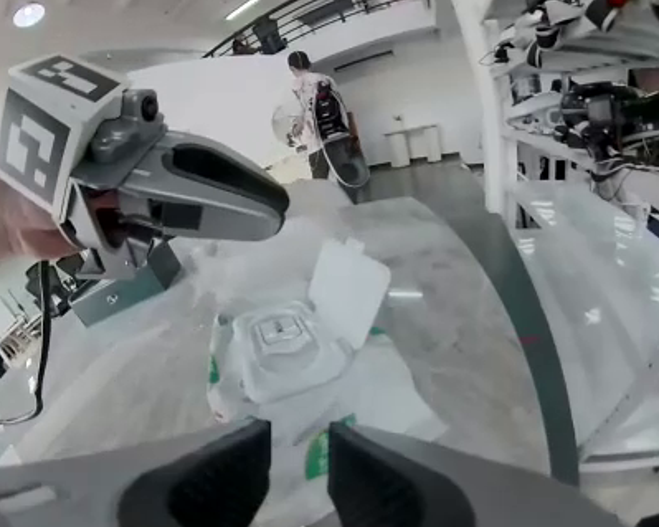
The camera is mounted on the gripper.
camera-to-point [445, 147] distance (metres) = 5.1
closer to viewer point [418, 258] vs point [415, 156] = point [418, 258]
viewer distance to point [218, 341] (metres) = 0.2
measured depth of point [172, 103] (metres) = 3.5
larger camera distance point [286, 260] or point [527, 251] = point [527, 251]
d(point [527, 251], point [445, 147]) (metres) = 4.4
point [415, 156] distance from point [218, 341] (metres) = 6.1
